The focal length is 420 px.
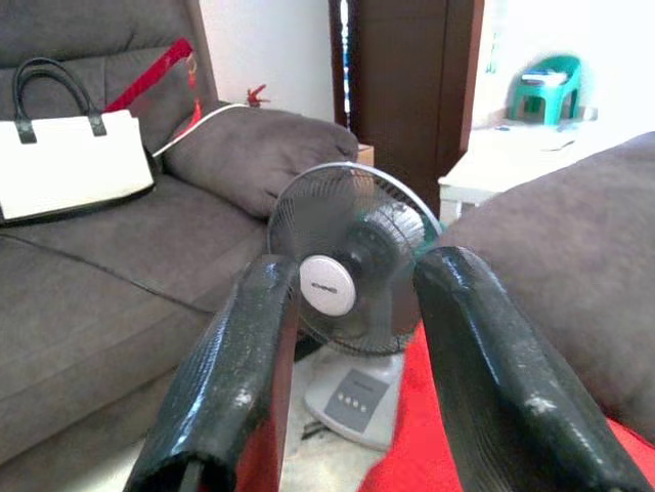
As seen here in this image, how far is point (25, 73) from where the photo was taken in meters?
0.882

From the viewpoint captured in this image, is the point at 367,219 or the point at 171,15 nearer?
the point at 367,219

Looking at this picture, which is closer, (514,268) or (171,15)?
(514,268)

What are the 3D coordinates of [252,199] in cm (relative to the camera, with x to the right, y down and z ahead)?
(-14.5, -8.3, 76.5)

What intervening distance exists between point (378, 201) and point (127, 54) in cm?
80.5

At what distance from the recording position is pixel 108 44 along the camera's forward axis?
98.0cm

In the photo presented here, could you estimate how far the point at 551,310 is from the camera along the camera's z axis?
0.367 meters

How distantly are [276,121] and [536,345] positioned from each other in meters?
0.857

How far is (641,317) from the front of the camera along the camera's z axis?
1.155 feet

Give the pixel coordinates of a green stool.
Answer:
[548,88]

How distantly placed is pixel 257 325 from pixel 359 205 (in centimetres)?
55.8

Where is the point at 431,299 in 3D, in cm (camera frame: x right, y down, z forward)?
(2.3, 1.2, 9.2)

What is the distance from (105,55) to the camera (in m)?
0.988

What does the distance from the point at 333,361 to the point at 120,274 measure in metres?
0.505

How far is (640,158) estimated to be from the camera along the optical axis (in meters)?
0.606

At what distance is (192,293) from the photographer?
0.696m

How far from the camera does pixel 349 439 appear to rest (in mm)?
811

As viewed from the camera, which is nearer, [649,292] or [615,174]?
[649,292]
